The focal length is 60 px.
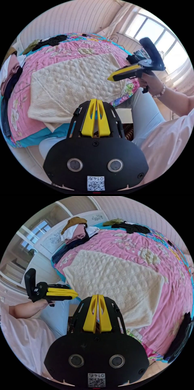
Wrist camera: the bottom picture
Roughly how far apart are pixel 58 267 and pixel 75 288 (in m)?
0.374

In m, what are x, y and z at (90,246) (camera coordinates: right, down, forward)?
(-0.050, -0.370, 0.331)

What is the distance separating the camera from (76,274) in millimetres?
276

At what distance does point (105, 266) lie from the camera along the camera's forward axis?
9.06 inches

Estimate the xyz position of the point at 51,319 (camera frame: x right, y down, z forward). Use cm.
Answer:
(-24.7, 13.2, 23.2)

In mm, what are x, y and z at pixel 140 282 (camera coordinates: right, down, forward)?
(168, -49, 182)

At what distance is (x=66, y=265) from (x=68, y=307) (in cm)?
31.3

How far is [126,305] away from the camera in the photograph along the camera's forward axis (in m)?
0.177

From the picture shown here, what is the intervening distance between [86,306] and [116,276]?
184 millimetres

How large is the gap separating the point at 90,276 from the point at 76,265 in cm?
12.1

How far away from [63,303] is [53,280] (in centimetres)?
111.0

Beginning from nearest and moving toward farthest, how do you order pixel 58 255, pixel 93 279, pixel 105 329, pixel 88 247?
pixel 105 329 < pixel 93 279 < pixel 88 247 < pixel 58 255

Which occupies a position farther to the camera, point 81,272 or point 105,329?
point 81,272

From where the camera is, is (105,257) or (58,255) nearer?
(105,257)

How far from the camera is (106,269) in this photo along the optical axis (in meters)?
0.228

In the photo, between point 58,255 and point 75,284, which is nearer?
point 75,284

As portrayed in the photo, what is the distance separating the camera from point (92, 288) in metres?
0.236

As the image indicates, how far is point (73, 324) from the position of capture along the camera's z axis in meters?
0.062

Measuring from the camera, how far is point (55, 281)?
1080 millimetres

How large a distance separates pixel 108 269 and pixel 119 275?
5.3cm

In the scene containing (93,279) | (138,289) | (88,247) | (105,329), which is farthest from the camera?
(88,247)

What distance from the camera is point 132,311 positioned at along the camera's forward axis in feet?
0.542

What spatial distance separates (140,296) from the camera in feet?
0.552
